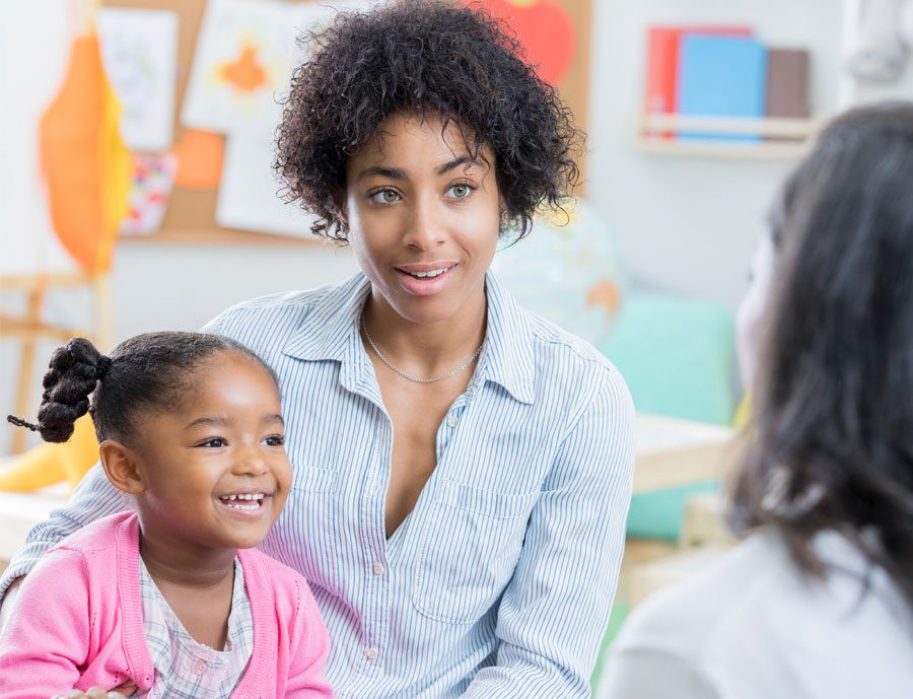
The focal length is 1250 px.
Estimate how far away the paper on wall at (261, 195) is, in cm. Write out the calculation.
Endpoints: (265, 138), (265, 233)
True size ≈ 26.8 cm
Size in pixels = 233 − 138 = 95 px
Distance from the camera = focal length × true size / size in pixels = 1250 × 26.8 / 95 = 352.6 cm
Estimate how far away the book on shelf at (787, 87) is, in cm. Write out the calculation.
Endpoints: (787, 48), (787, 117)
True size ≈ 19.6 cm
Size in pixels = 117 − 48 = 69 px
Distance from the camera = focal length × true size / size in pixels = 1250 × 19.6 / 69 = 355.1 cm
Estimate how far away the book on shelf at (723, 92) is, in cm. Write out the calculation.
Endpoints: (720, 35), (720, 141)
True size ≈ 30.3 cm
Size in pixels = 141 − 35 = 106 px
Distance from the camera = focal length × true size / size in pixels = 1250 × 30.3 / 106 = 357.3 cm
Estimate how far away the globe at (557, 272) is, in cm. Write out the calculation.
Endpoints: (504, 236), (600, 344)
True size ≈ 30.6 cm
Size in pixels = √((600 − 504)² + (344 − 236)²) = 144 px
Distance from the camera = focal length × true size / size in pixels = 1250 × 30.6 / 144 = 265.6 cm
